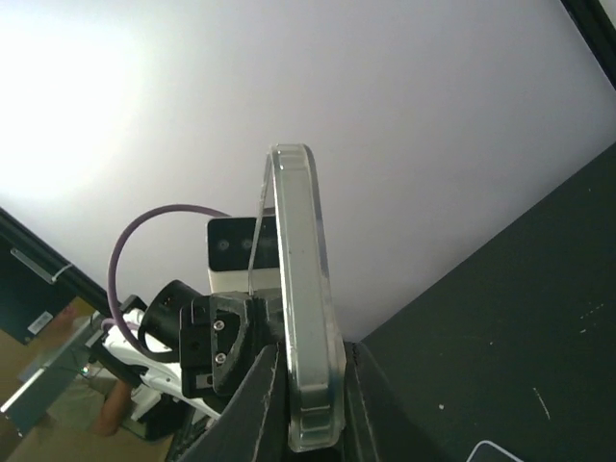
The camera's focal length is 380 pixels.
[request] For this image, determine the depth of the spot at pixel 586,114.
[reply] 69.8 centimetres
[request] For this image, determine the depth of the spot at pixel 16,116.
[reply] 71.6 centimetres
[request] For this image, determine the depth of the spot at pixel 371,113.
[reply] 69.8 centimetres
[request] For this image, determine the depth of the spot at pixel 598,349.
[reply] 41.9 centimetres
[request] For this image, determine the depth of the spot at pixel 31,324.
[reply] 88.1 centimetres
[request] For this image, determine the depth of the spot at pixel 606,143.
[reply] 71.6 centimetres
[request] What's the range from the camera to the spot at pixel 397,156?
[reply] 72.4 centimetres
